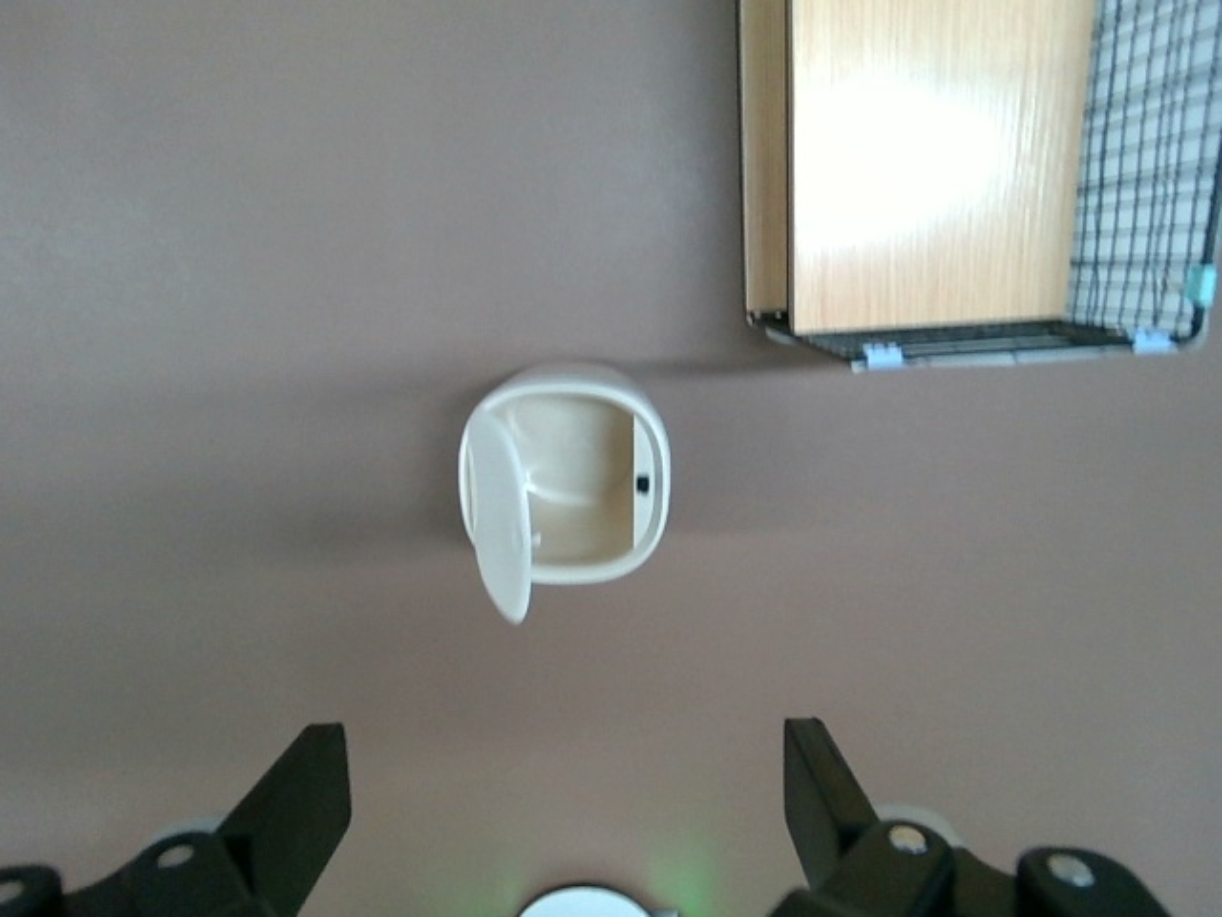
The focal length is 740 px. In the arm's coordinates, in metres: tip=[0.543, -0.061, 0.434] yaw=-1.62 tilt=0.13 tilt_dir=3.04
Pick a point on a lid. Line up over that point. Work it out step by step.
Lid: pixel (499, 478)
Spot straight below the gripper: (612, 381)
Gap right in the picture: about -0.068 m
Gap up in the picture: about -0.037 m
Picture right, in the arm's axes = (cos(yaw), sin(yaw)) = (cos(-1.62), sin(-1.62)) = (-0.049, -0.999)
Picture up, in the arm's axes = (-sin(yaw), cos(yaw)) = (0.999, -0.049)
Move = gap right * picture right + gap up * picture up = -0.068 * (-0.049, -0.999) + (-0.037) * (0.999, -0.049) = (-0.034, 0.070) m
New position = tip + move = (0.543, -0.061) + (-0.034, 0.070) = (0.509, 0.009) m
Length of the move = sqrt((-0.034)^2 + 0.070^2) = 0.078 m
Lined up before the move (within 0.02 m)? 0.078 >= 0.02, so no
